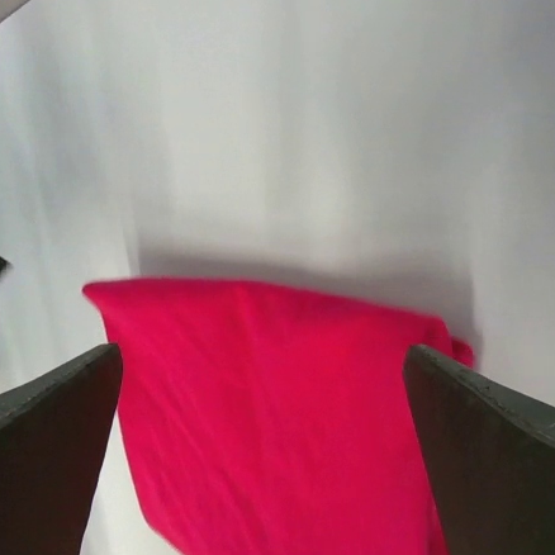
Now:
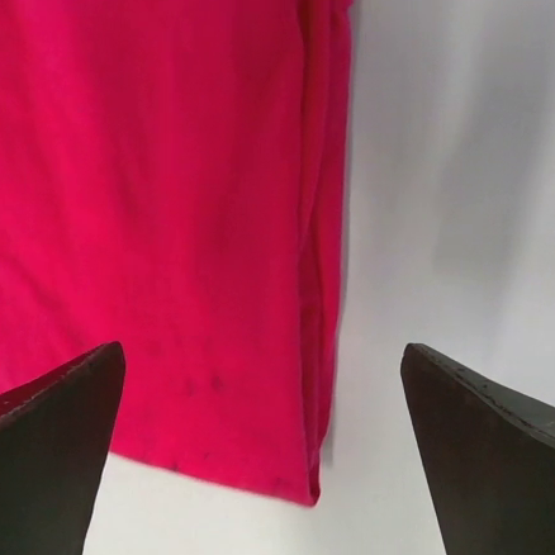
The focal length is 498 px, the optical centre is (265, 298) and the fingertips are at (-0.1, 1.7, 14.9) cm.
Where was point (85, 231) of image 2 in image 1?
[275, 468]
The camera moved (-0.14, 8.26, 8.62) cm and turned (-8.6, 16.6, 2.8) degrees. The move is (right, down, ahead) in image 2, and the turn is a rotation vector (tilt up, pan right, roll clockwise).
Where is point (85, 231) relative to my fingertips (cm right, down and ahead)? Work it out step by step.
Match in image 1: (275, 468)
Lens distortion: small
Corrected for the turn = (275, 468) rotated by (8.6, -16.6, -2.8) degrees = (136, 395)
Parallax in y = 395 - 231 = 164 px
Pixels from centre = 395 - 298 = 97 px
Depth = (focal length × move down - pixels from centre × move ahead) / parallax = (498 × 8.26 - 97 × 8.62) / 164 = (4113.48 - 836.14) / 164 = 3277.34 / 164 = 20.0 cm
Right of the camera = (x - centre x) × depth / focal length = (85 - 265) × 20.0 / 498 = -7.2 cm
Down from the camera = (y - centre y) × depth / focal length = (231 - 298) × 20.0 / 498 = -2.7 cm
From the fingertips = (right, down, depth) - fingertips = (-7.2, -2.7, 20.0) - (-0.1, 1.7, 14.9) = (-7.1, -4.4, 5.1) cm
Between the fingers? no
